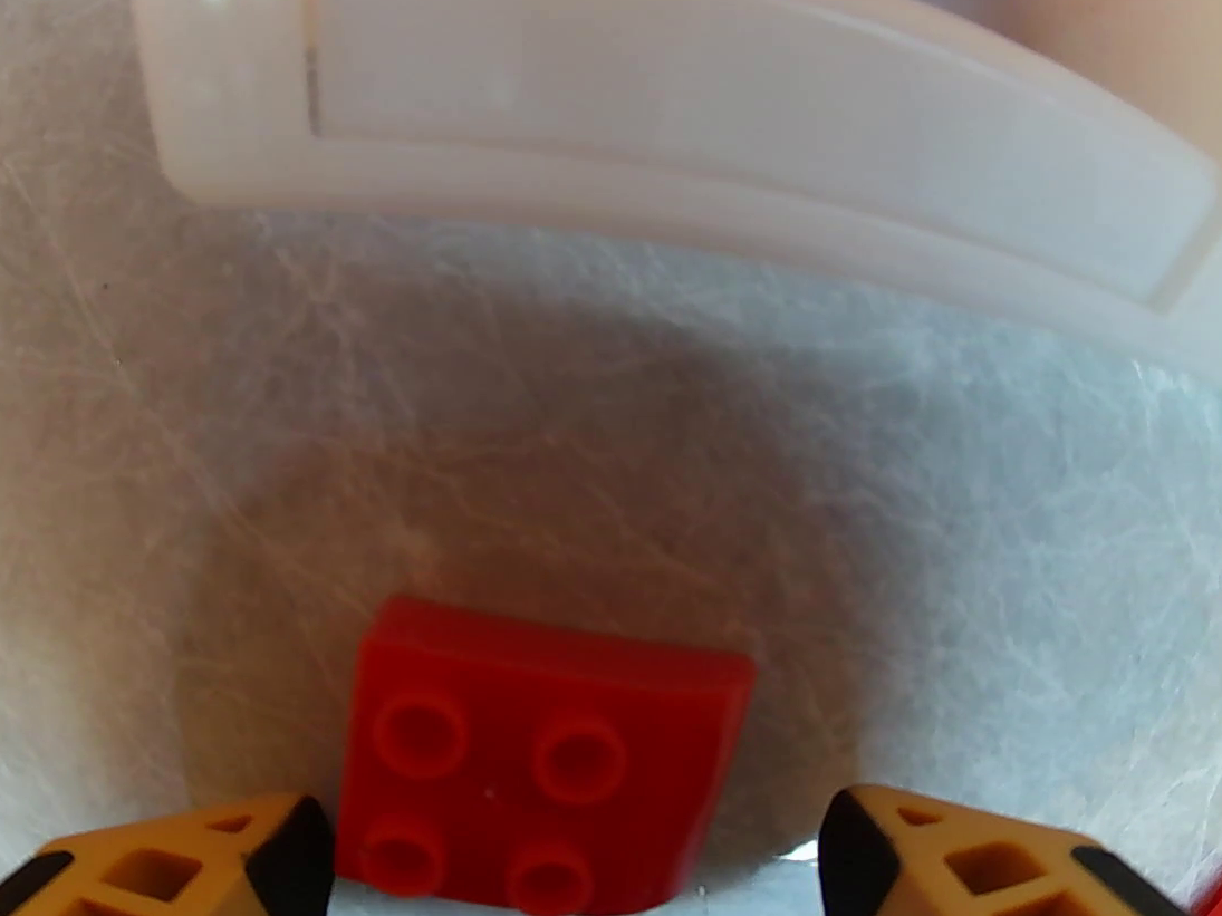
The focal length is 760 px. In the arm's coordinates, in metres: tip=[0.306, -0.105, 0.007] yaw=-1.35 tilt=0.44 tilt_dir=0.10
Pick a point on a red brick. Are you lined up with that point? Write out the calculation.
Red brick: pixel (541, 751)
Spot straight below the gripper: (515, 794)
Offset right in the picture ~ 0.002 m
Offset up in the picture ~ 0.016 m
Picture right, in the arm's axes = (cos(yaw), sin(yaw)) = (cos(-1.35), sin(-1.35)) = (0.219, -0.976)
Picture up, in the arm's axes = (-sin(yaw), cos(yaw)) = (0.976, 0.219)
Move = offset right * picture right + offset up * picture up = 0.002 * (0.219, -0.976) + 0.016 * (0.976, 0.219) = (0.016, 0.002) m
New position = tip + move = (0.306, -0.105) + (0.016, 0.002) = (0.322, -0.103) m
Distance to move = sqrt(0.016**2 + 0.002**2) = 0.016 m
Lined up (within 0.02 m)? 0.016 < 0.02, so yes
